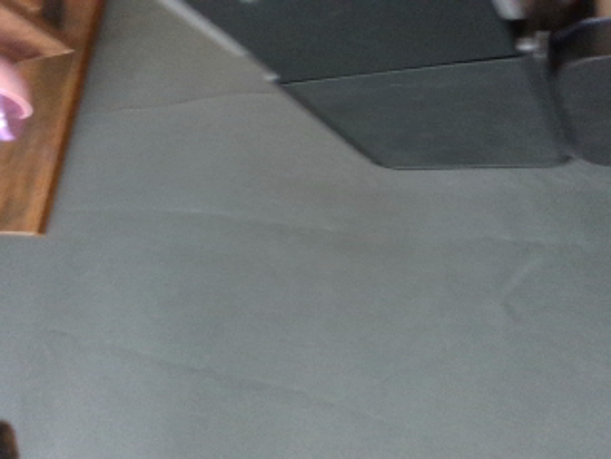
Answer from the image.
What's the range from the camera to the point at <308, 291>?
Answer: Around 0.497 m.
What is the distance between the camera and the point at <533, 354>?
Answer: Around 0.395 m.
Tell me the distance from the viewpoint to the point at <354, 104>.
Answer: Around 0.287 m.
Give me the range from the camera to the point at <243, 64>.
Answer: Around 0.607 m.
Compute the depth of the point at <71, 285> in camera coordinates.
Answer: Around 0.647 m.
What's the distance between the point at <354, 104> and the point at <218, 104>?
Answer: Around 0.351 m.
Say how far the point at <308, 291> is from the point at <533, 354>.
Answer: Around 0.186 m.
